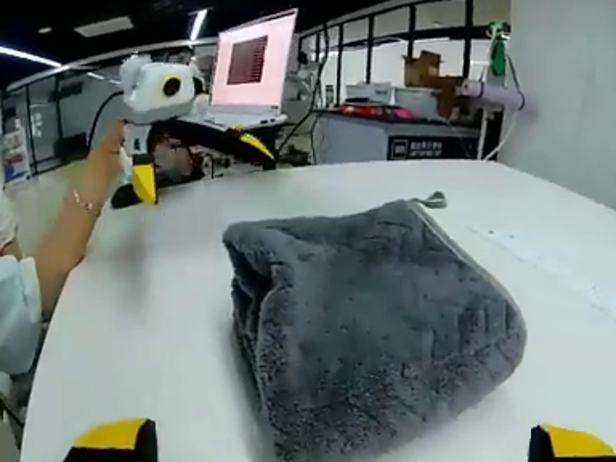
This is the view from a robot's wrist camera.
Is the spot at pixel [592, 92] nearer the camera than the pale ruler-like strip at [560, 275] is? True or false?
false
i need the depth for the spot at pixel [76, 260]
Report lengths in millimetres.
390 mm
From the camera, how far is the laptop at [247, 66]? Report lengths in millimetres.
733 mm
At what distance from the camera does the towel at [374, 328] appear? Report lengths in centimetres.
18.4 cm
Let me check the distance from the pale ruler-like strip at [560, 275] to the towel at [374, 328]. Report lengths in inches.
13.0 in
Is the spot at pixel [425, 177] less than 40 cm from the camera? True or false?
false
